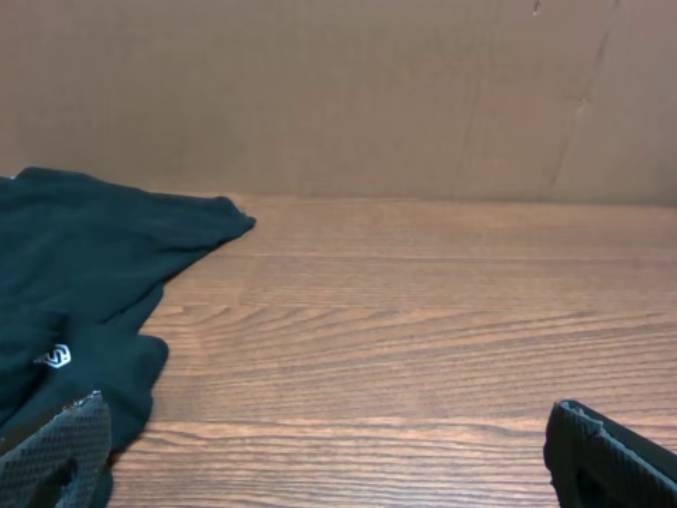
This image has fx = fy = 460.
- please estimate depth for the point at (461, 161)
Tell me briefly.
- From the viewpoint of this photo, the point at (461, 161) is 607 millimeters away.
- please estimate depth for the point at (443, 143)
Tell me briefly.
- From the viewpoint of this photo, the point at (443, 143) is 590 millimeters away.
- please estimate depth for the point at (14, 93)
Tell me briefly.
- From the viewpoint of this photo, the point at (14, 93) is 514 millimeters away.
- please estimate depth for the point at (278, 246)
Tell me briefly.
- From the viewpoint of this photo, the point at (278, 246) is 489 millimeters away.
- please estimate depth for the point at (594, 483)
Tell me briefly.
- From the viewpoint of this photo, the point at (594, 483) is 80 millimeters away.
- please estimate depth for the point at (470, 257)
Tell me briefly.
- From the viewpoint of this photo, the point at (470, 257) is 496 millimeters away.
